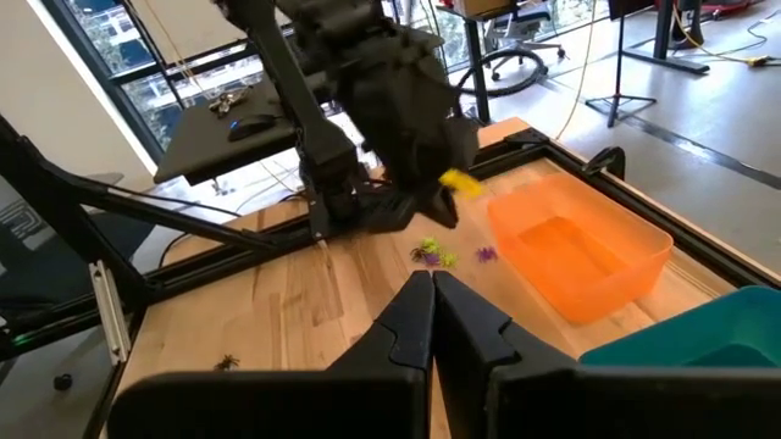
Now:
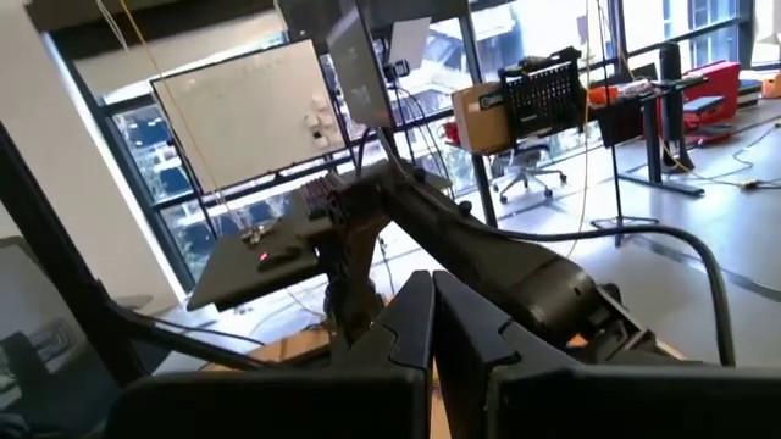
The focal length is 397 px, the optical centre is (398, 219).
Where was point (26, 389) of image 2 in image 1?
[8, 265]
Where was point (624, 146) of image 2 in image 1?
[632, 18]
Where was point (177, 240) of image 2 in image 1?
[147, 119]
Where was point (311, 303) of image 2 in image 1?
[294, 183]
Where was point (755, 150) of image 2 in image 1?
[773, 23]
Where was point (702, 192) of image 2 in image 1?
[706, 69]
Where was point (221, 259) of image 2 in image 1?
[187, 129]
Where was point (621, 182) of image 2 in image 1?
[624, 58]
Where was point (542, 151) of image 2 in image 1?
[542, 22]
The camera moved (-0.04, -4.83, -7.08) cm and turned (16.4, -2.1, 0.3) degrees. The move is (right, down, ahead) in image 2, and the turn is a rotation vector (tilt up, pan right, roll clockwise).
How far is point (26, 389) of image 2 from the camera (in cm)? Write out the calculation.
Same point in image 1: (8, 265)
Lens distortion: small
With the camera's turn undone = (8, 265) rotated by (-16.4, 2.1, -0.3) degrees = (8, 386)
Parallax in x = 8 - 26 = -18 px
Pixels from centre = 8 - 398 = -390 px
Depth = (focal length * move right - pixels from centre * move ahead) / parallax = (397 * (-0.04) - (-390) * (-7.08)) / (-18) = (-15.88 - 2761.2) / (-18) = -2777.08 / (-18) = 154.3 cm
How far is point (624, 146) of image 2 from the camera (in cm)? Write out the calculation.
Same point in image 1: (632, 18)
Lens distortion: small
With the camera's turn undone = (632, 18) rotated by (-16.4, 2.1, -0.3) degrees = (628, 142)
Parallax in x = 628 - 624 = 4 px, too small to triangulate
Depth by eye: about 400.0 cm
